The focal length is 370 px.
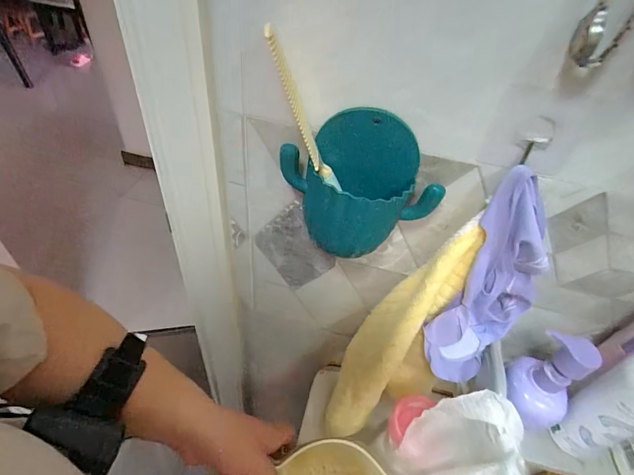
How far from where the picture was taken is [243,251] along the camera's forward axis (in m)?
0.444

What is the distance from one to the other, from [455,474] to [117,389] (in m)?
0.307

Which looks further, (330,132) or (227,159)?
(227,159)

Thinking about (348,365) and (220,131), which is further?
(348,365)

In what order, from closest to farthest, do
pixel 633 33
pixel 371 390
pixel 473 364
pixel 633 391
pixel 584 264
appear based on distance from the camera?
1. pixel 633 33
2. pixel 633 391
3. pixel 584 264
4. pixel 473 364
5. pixel 371 390

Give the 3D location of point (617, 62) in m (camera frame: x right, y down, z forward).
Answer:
(0.188, -0.110, 0.232)

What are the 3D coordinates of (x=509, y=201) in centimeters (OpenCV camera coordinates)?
(14.9, -2.8, 28.9)

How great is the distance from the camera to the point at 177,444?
322mm

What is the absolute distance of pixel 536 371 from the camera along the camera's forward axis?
0.370m

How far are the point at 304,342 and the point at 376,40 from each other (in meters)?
0.398

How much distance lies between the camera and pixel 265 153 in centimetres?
34.6

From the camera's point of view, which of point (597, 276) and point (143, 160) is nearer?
point (597, 276)

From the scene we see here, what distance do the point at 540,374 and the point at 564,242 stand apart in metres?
0.135

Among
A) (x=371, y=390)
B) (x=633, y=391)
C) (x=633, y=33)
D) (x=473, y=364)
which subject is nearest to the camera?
(x=633, y=33)

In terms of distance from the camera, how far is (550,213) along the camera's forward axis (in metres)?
0.318

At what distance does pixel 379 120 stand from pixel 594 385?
32.0cm

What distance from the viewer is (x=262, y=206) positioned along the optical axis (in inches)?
15.37

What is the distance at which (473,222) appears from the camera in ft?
1.026

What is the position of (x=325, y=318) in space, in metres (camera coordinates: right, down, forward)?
(0.012, 0.108, 0.497)

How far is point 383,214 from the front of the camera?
333 millimetres

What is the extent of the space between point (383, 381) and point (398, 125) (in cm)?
28.4

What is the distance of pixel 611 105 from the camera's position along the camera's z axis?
25.2cm

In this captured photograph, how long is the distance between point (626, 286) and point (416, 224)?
20.6cm
